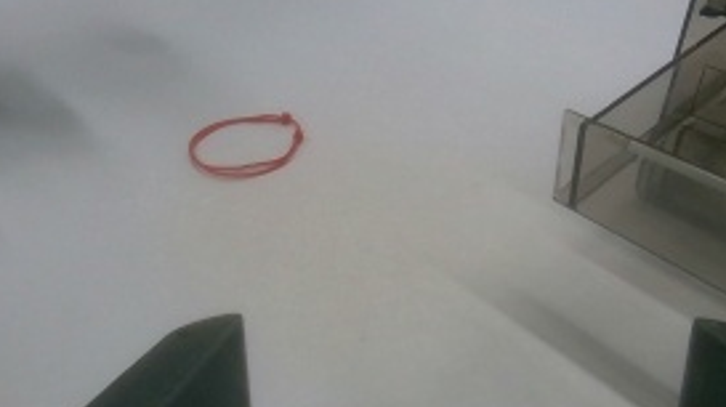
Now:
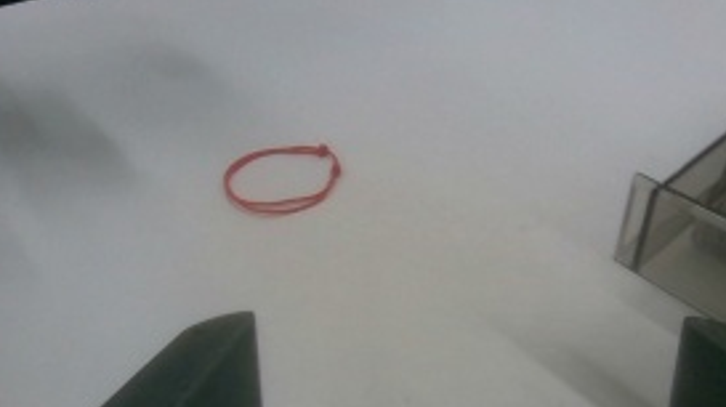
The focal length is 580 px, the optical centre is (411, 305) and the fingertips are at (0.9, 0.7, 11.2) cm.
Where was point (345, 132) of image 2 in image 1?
[306, 101]
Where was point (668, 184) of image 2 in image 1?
[599, 119]
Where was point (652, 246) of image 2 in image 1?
[589, 182]
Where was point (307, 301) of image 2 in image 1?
[272, 258]
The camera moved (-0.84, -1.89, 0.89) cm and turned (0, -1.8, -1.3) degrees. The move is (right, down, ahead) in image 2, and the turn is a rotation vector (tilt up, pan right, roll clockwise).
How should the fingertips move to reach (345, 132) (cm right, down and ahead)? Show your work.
Match in image 1: (306, 101)
Lens distortion: small
Corrected for the turn = (306, 101) rotated by (0, 1.8, 1.3) degrees = (329, 100)
Parallax in y = 100 - 132 = -32 px
Pixels from centre = 100 - 305 = -205 px
Depth = (focal length * move down - pixels from centre * move ahead) / parallax = (580 * (-1.89) - (-205) * 0.89) / (-32) = (-1096.2 - (-182.45)) / (-32) = -913.75 / (-32) = 28.6 cm
Right of the camera = (x - centre x) * depth / focal length = (345 - 411) * 28.6 / 580 = -3.3 cm
Down from the camera = (y - centre y) * depth / focal length = (132 - 305) * 28.6 / 580 = -8.5 cm
From the fingertips = (right, down, depth) - fingertips = (-3.3, -8.5, 28.6) - (0.9, 0.7, 11.2) = (-4.2, -9.2, 17.4) cm
Between the fingers? no
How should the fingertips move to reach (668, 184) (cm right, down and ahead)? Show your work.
Match in image 1: (599, 119)
Lens distortion: small
Corrected for the turn = (599, 119) rotated by (0, 1.8, 1.3) degrees = (624, 122)
Parallax in y = 122 - 184 = -62 px
Pixels from centre = 122 - 305 = -183 px
Depth = (focal length * move down - pixels from centre * move ahead) / parallax = (580 * (-1.89) - (-183) * 0.89) / (-62) = (-1096.2 - (-162.87)) / (-62) = -933.33 / (-62) = 15.1 cm
Right of the camera = (x - centre x) * depth / focal length = (668 - 411) * 15.1 / 580 = 6.7 cm
Down from the camera = (y - centre y) * depth / focal length = (184 - 305) * 15.1 / 580 = -3.2 cm
From the fingertips = (right, down, depth) - fingertips = (6.7, -3.2, 15.1) - (0.9, 0.7, 11.2) = (5.8, -3.9, 3.9) cm
Between the fingers? no
